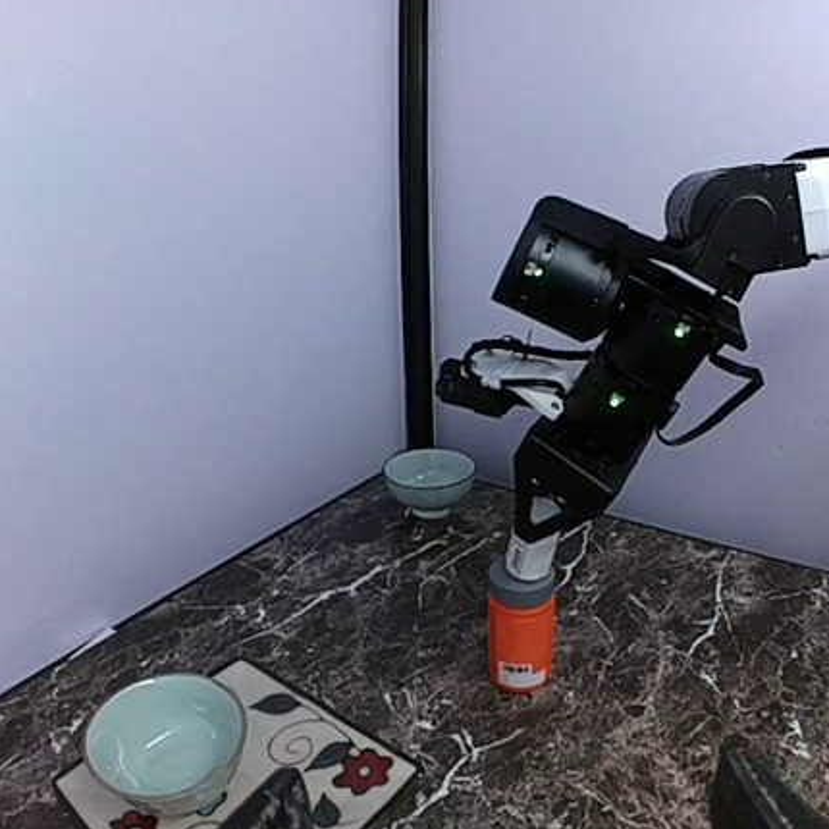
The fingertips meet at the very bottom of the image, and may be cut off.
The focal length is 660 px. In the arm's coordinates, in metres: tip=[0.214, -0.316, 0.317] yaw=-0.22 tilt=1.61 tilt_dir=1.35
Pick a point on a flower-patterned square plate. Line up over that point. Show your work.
Flower-patterned square plate: pixel (355, 774)
Spot straight below the gripper: below the image
Error right in the image ≈ -0.110 m
Error up in the image ≈ 0.243 m
Image right, in the arm's axes = (cos(yaw), sin(yaw)) = (cos(-0.22), sin(-0.22)) = (0.976, -0.218)
Image up, in the arm's axes = (-sin(yaw), cos(yaw)) = (0.218, 0.976)
Move = error right · image right + error up · image up = -0.110 · (0.976, -0.218) + 0.243 · (0.218, 0.976) = (-0.054, 0.261) m
Goal = tip + move = (0.214, -0.316) + (-0.054, 0.261) = (0.160, -0.055) m
Length of the move = √((-0.054)² + 0.261²) = 0.267 m
Lined up already (within 0.02 m)? 0.267 ≥ 0.02, so no
